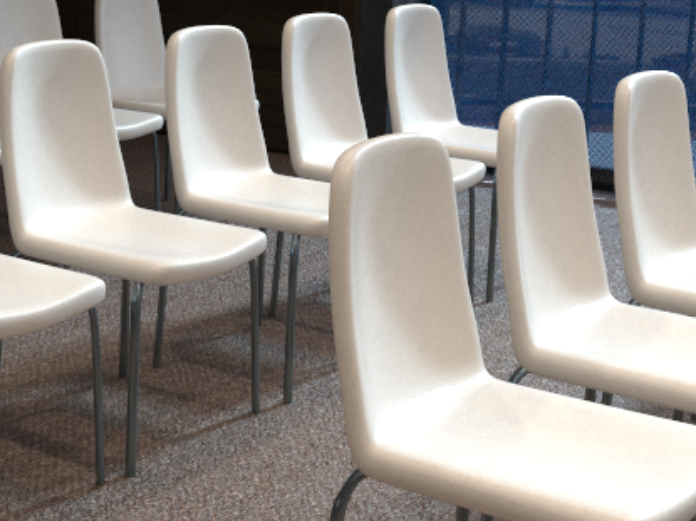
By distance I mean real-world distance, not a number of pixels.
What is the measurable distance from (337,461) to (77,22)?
4694mm

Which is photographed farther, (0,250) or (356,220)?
(0,250)

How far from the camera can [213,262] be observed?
10.8ft

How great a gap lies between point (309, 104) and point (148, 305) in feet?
2.60

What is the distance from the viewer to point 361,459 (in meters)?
2.21

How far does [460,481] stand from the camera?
7.02ft

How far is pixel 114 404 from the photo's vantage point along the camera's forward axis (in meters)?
3.65

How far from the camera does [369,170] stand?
228cm

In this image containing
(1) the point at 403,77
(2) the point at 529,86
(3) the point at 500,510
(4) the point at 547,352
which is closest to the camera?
(3) the point at 500,510

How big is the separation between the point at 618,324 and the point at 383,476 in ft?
3.05

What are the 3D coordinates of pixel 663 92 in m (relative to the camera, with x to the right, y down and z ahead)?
(0.71, -0.39, 3.44)

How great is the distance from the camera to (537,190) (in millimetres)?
2925

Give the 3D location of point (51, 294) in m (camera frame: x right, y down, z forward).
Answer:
(-0.59, 0.07, 2.91)

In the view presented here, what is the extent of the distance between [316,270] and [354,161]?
9.27 feet

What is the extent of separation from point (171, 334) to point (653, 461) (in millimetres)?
2174

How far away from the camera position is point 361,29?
6.75m

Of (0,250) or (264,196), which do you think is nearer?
(264,196)

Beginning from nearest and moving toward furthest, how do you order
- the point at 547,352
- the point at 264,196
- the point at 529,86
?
the point at 547,352
the point at 264,196
the point at 529,86

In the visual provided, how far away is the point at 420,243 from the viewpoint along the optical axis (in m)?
2.46

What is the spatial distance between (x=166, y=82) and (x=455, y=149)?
127cm

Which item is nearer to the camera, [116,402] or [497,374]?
[116,402]

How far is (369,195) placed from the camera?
231cm

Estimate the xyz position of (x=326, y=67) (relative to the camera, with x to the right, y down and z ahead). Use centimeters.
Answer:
(-7, -61, 460)
